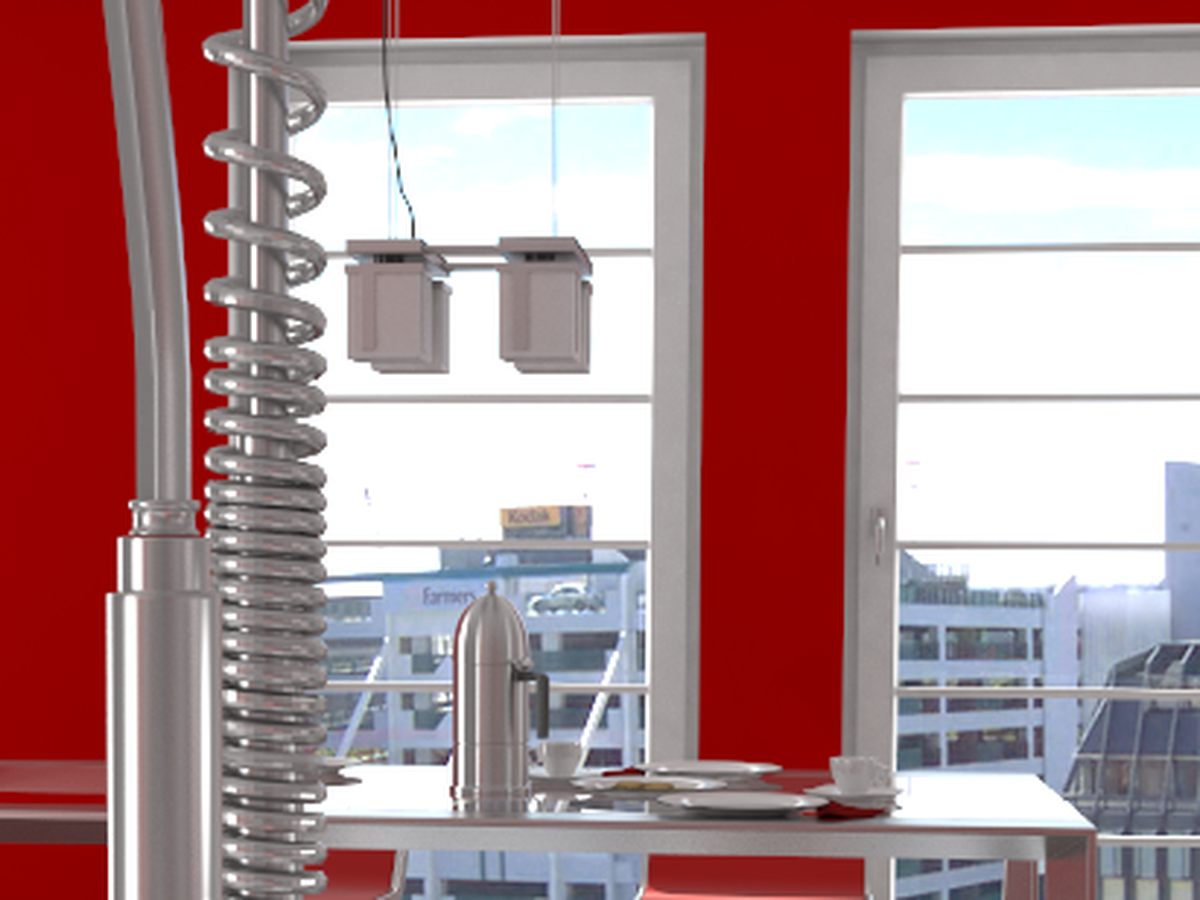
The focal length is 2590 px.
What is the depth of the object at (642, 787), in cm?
348.4
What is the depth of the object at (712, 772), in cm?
376.5
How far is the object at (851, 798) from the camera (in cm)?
341.2
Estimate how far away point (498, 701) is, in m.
3.454
